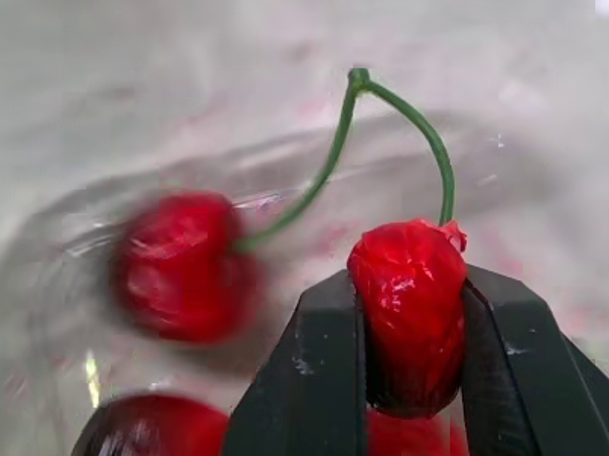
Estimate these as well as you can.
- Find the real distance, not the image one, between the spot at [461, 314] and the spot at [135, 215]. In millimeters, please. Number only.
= 85
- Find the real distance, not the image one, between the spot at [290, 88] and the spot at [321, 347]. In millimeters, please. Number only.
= 86
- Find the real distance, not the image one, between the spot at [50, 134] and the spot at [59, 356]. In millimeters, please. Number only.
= 51
